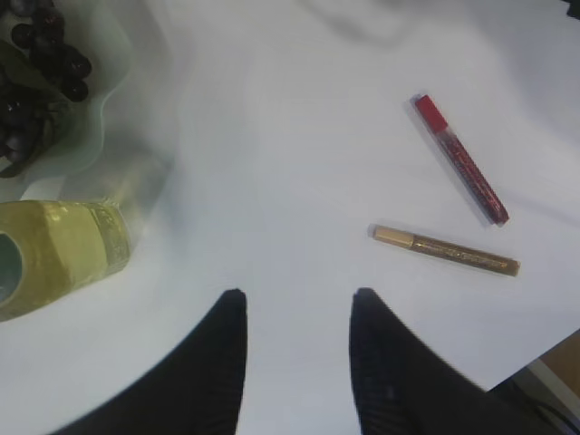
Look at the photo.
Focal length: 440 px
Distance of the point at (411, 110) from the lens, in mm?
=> 389 mm.
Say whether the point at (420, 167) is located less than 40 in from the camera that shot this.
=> Yes.
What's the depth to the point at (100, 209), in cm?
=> 33.5 cm.
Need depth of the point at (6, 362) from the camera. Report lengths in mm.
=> 361 mm.
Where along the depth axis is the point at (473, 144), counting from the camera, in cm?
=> 39.2 cm.
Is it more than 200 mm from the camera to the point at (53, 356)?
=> Yes.
